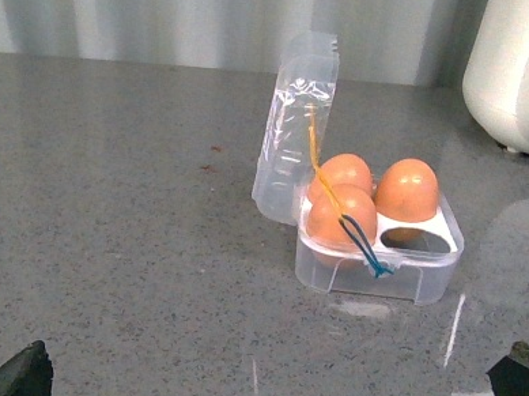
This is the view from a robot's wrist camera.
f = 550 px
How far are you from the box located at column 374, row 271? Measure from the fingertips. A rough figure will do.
22cm.

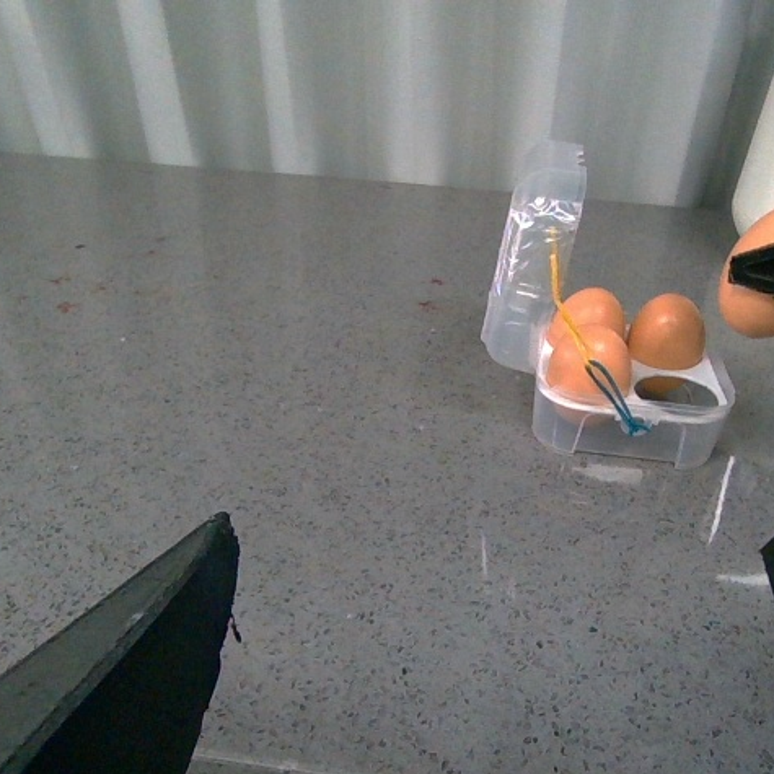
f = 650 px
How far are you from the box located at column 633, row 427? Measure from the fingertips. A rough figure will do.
22cm.

